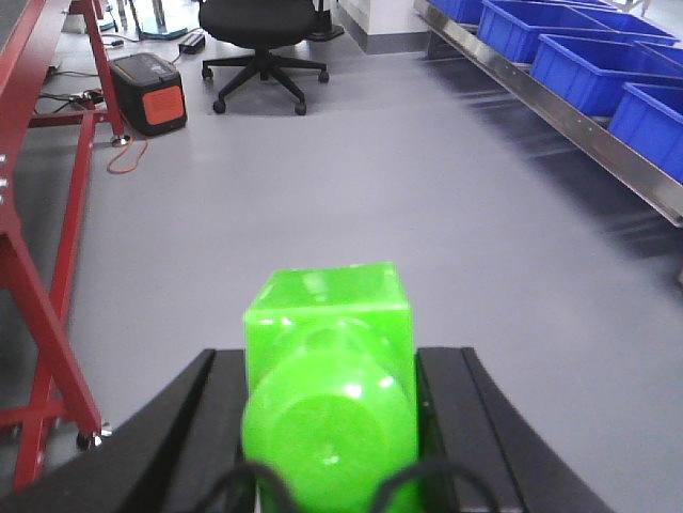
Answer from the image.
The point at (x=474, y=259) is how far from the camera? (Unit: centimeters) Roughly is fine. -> 177
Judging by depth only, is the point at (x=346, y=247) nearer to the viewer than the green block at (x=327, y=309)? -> Nope.
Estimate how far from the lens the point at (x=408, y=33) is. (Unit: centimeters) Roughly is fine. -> 313
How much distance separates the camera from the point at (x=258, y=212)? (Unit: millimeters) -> 1935
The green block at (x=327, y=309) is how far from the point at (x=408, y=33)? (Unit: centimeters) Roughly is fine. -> 328
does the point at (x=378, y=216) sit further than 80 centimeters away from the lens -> Yep.
